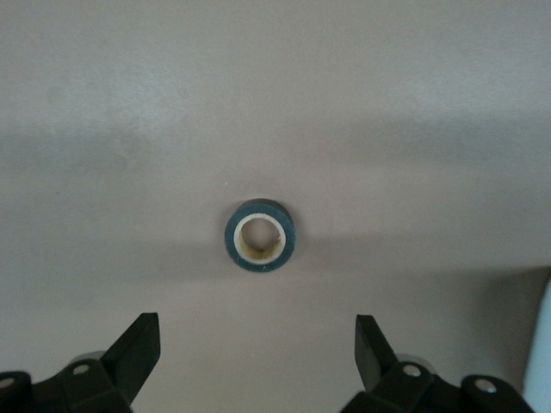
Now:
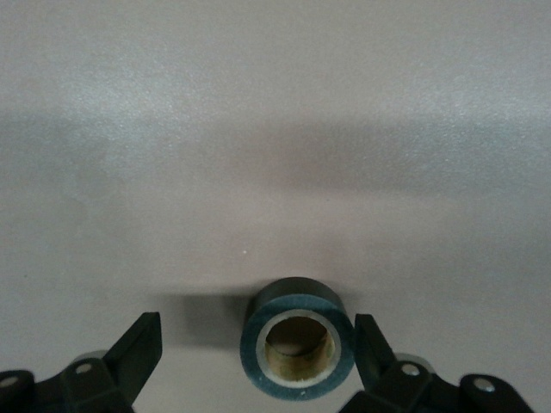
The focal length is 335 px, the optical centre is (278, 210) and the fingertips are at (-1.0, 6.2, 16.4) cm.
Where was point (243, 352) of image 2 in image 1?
[226, 241]
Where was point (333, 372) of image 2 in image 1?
[282, 253]
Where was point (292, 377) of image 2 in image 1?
[257, 257]
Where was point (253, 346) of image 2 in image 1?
[232, 237]
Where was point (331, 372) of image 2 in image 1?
[280, 253]
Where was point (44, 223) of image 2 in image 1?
[101, 171]
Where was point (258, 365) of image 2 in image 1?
[236, 249]
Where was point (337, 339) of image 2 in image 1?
[283, 233]
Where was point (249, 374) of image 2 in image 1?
[230, 255]
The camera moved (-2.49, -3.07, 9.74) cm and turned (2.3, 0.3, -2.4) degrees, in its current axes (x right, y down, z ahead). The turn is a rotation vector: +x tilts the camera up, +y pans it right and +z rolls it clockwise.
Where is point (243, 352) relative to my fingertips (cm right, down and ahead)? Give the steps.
In image 1: (226, 241)
Lens distortion: small
Without the rotation = (226, 241) rotated by (-2.3, -0.3, 2.4) degrees = (222, 252)
Disparity in y = 252 - 352 = -100 px
Pixels from centre = 252 - 210 = 42 px
Depth = (focal length * move down - pixels from centre * move ahead) / disparity = (335 * (-3.07) - 42 * 9.74) / (-100) = (-1028.45 - 409.08) / (-100) = -1437.53 / (-100) = 14.4 cm
Right of the camera = (x - centre x) * depth / focal length = (243 - 278) * 14.4 / 335 = -1.5 cm
Down from the camera = (y - centre y) * depth / focal length = (352 - 210) * 14.4 / 335 = 6.1 cm
Offset = (right, down, depth) - fingertips = (-1.5, 6.1, 14.4) - (-1.0, 6.2, 16.4) = (-0.5, -0.1, -2.0) cm
Would closing now pinch that exact spot? yes
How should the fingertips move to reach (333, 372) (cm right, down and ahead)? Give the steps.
In image 1: (282, 253)
Lens distortion: small
Without the rotation = (282, 253) rotated by (-2.3, -0.3, 2.4) degrees = (278, 267)
Disparity in y = 267 - 372 = -105 px
Pixels from centre = 267 - 210 = 57 px
Depth = (focal length * move down - pixels from centre * move ahead) / disparity = (335 * (-3.07) - 57 * 9.74) / (-105) = (-1028.45 - 555.18) / (-105) = -1583.63 / (-105) = 15.1 cm
Right of the camera ≈ 2.5 cm
Down from the camera ≈ 7.4 cm
Offset = (right, down, depth) - fingertips = (2.5, 7.4, 15.1) - (-1.0, 6.2, 16.4) = (3.5, 1.2, -1.3) cm
Would closing now pinch that exact spot? maybe
